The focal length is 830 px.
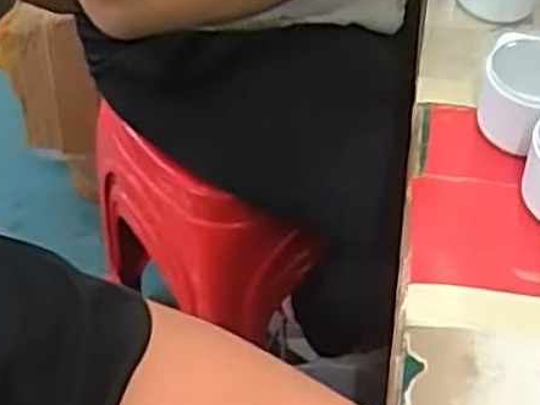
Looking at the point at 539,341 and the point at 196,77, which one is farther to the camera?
the point at 196,77

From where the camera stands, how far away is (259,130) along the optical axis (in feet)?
2.498

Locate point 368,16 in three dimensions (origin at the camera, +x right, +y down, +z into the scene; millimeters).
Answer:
(92, -175, 771)

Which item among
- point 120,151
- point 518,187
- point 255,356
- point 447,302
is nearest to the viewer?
point 255,356

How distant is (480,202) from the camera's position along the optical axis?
442 mm

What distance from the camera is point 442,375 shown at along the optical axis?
0.369 m

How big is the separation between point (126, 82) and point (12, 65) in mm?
520

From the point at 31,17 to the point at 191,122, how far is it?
529mm

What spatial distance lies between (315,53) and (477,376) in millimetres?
439

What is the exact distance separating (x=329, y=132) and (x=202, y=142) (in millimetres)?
123

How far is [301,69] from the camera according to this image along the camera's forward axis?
0.748 metres

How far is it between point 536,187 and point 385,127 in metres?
0.327

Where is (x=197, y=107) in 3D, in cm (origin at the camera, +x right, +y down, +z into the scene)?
(-6.5, -8.7, 77.3)

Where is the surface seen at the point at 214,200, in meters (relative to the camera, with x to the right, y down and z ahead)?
(-0.052, -0.003, 0.822)

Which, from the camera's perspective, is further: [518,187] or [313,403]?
[518,187]

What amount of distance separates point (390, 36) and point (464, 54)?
0.243m

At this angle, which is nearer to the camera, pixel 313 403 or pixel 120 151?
pixel 313 403

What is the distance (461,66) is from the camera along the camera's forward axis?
529 millimetres

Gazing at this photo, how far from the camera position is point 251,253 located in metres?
0.846

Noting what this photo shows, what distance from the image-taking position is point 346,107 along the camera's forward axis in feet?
2.453

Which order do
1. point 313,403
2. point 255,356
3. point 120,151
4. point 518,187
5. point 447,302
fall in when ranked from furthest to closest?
1. point 120,151
2. point 518,187
3. point 447,302
4. point 255,356
5. point 313,403

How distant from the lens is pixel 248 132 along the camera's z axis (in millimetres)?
765

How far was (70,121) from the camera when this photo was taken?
127.1 centimetres
